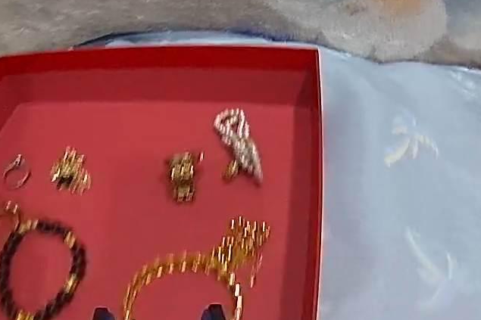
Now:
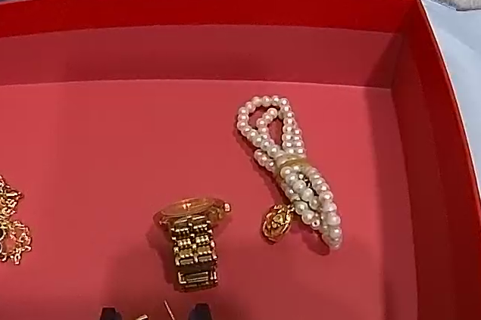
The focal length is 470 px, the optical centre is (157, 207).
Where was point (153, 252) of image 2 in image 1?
[160, 184]
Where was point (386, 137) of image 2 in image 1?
[302, 133]
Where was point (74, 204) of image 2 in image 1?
[117, 163]
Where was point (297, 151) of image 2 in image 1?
[245, 138]
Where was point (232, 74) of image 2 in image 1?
[215, 97]
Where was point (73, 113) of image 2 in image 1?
[119, 118]
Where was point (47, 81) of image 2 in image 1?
[103, 101]
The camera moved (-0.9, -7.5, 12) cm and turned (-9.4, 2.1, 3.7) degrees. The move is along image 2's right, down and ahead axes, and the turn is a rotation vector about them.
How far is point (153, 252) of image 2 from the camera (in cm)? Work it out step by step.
Match in image 1: (160, 184)
Lens distortion: small
With the camera's turn undone = (160, 184) rotated by (9.4, -2.1, -3.7) degrees = (139, 106)
Shift in y = 106 - 252 = -146 px
Pixels from centre = 106 - 207 = -101 px
Depth = (focal length * move down - pixels from centre * move ahead) / shift = (470 * (-7.5) - (-101) * 12) / (-146) = (-3525 - (-1212)) / (-146) = -2313 / (-146) = 15.8 cm
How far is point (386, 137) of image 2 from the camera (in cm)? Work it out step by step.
Match in image 1: (302, 133)
Lens distortion: too large to triangulate
Depth ≈ 16.4 cm
